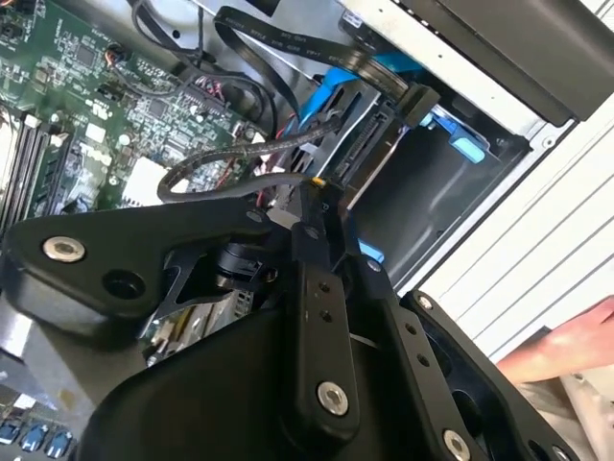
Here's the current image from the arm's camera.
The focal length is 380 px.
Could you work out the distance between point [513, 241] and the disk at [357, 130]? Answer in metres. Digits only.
0.286
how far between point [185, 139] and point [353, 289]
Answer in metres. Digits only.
0.241
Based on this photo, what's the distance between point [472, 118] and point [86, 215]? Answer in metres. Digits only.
0.152
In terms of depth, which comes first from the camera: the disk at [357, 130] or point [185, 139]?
disk at [357, 130]
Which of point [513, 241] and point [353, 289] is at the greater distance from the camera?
point [513, 241]
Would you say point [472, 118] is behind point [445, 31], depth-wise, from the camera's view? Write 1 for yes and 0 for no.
1
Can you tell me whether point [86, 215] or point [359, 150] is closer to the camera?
point [86, 215]
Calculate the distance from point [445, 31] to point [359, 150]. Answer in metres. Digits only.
0.060
